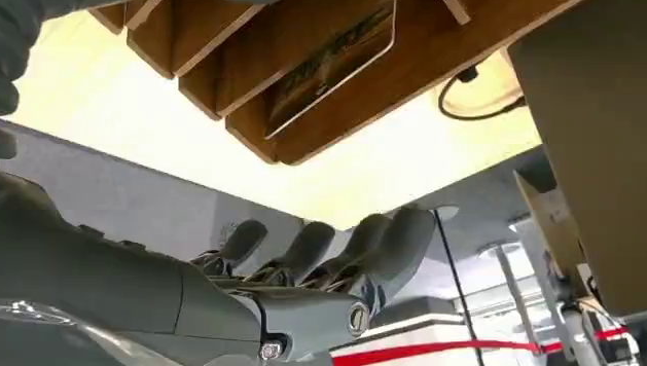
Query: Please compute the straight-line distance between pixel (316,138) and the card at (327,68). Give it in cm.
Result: 4.6
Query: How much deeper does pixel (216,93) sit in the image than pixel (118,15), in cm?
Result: 2.8
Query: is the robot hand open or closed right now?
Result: it looks open, with the fingers stretched out.
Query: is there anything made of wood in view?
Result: yes, there's a brown wooden rack with slots at the top.
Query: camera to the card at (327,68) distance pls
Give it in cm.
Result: 16.2
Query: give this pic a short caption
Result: grey robot hand near a slotted wooden rack
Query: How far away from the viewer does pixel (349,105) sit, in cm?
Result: 19.5
